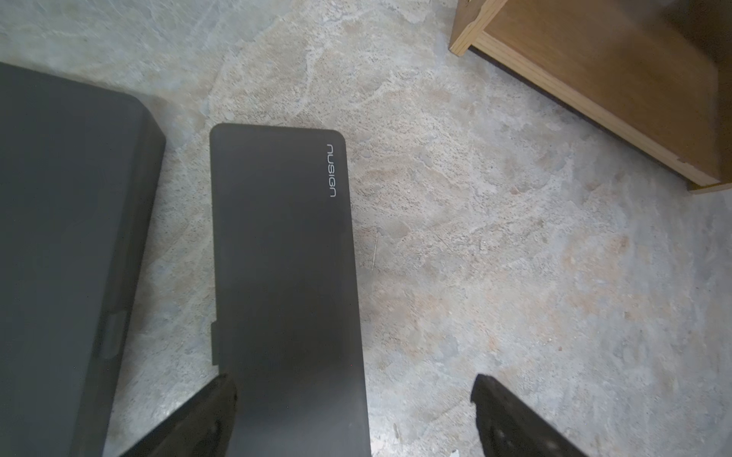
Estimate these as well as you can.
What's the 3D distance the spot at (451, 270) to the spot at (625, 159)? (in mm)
224 mm
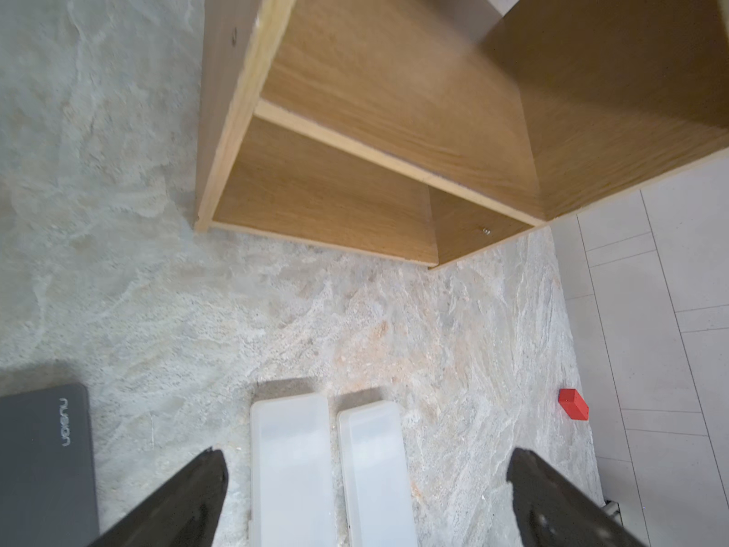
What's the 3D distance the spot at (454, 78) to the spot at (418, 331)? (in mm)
271 mm
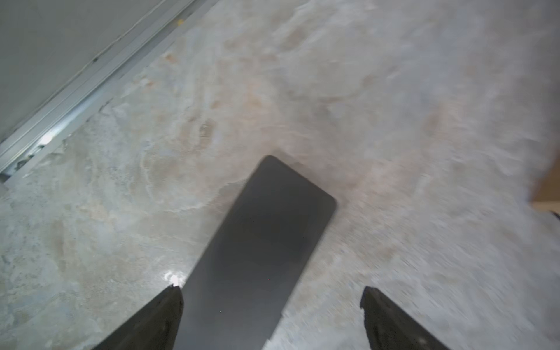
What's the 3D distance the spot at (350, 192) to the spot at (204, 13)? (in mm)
201 mm
